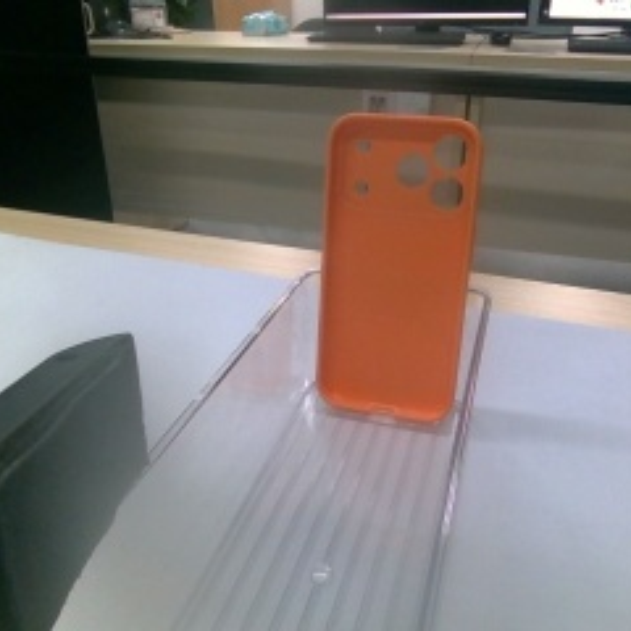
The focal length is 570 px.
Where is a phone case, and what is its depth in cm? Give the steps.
Location: (403, 159)
Opposite edges: (390, 413), (406, 116)
Size in the image = sqrt((406 - 390)**2 + (413 - 116)**2) = 297 px
Physical size ~ 15.3 cm
Depth = focal length * physical size / size in the image = 570 * 15.3 / 297 = 29.4 cm
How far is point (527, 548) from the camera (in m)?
0.24
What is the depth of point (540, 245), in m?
1.50
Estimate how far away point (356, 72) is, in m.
1.07
